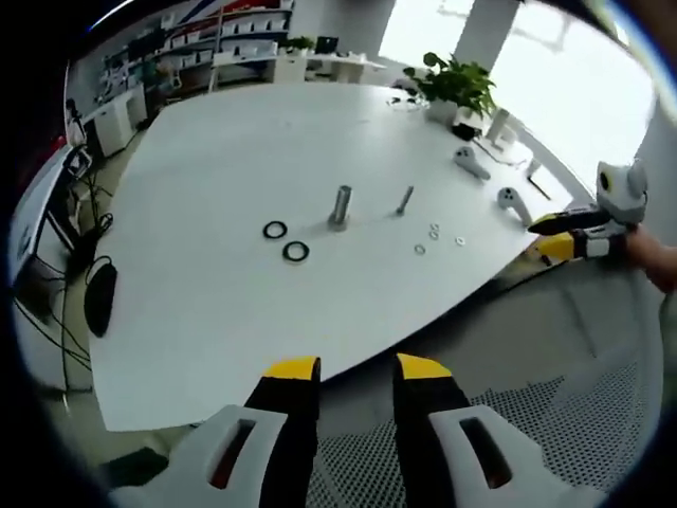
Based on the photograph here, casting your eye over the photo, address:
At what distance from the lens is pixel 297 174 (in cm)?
38.8

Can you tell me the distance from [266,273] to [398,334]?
179 millimetres

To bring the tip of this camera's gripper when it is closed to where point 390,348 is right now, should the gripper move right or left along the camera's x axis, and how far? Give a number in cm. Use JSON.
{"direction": "right", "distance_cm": 4.7}

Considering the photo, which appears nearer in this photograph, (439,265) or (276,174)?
(439,265)

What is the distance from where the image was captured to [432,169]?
51.0 centimetres

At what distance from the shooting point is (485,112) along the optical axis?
2.637 feet

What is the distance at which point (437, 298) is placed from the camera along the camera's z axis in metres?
0.296

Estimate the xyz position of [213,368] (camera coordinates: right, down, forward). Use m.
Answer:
(-0.151, 0.120, 0.187)

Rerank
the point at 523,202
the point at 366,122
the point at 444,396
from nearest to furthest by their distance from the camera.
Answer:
the point at 444,396
the point at 523,202
the point at 366,122

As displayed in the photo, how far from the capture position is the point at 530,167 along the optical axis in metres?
0.848

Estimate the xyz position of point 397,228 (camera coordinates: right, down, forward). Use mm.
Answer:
(72, -48, 356)

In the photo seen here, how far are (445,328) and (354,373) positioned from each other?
0.138 m

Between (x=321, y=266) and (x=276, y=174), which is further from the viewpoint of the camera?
(x=276, y=174)

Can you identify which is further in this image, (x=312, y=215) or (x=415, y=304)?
(x=312, y=215)

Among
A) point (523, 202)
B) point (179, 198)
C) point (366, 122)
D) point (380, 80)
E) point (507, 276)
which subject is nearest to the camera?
point (179, 198)

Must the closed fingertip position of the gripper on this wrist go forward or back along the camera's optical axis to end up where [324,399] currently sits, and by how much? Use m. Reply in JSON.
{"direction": "forward", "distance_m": 0.076}

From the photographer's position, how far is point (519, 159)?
0.939 meters

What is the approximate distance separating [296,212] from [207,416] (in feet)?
1.000

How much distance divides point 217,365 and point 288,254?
0.167 meters

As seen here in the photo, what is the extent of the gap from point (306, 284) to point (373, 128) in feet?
1.761

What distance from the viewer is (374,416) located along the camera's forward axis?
0.643 ft

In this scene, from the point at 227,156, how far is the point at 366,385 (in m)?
0.487

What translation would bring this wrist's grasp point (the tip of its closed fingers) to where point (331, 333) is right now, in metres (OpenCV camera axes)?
(-0.021, 0.035, 0.117)

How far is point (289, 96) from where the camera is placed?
2.193 feet

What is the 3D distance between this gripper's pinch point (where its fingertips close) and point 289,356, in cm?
12.6

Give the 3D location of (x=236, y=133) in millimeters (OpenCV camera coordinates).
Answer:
(-295, -314, 449)

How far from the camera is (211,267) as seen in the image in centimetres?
25.2
